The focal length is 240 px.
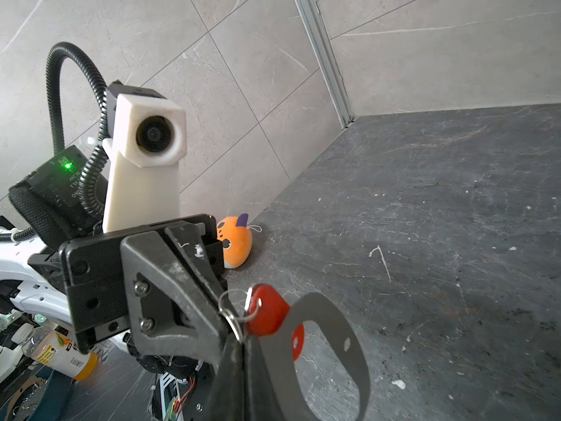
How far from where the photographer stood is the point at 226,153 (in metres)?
0.694

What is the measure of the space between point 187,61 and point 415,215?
0.612 metres

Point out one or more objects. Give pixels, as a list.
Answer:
- red tag (264, 309)

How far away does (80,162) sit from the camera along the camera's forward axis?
166 millimetres

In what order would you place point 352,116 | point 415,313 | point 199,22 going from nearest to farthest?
1. point 415,313
2. point 199,22
3. point 352,116

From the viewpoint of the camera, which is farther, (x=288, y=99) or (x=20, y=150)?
(x=288, y=99)

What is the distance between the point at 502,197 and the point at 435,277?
159mm

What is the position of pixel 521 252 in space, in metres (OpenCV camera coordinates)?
(0.293, 0.049, 0.344)

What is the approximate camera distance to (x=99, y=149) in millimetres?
138

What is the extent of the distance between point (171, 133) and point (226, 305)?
0.092 metres

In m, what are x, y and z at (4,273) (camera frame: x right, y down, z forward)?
(-0.353, 0.075, 0.250)

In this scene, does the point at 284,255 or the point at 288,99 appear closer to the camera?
the point at 284,255

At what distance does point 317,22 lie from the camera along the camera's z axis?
71.8 cm

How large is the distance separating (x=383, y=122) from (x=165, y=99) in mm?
704

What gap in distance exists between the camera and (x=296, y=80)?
0.756 m

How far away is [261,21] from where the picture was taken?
656mm

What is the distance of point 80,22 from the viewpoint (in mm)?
449

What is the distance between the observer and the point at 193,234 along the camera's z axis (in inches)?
5.59
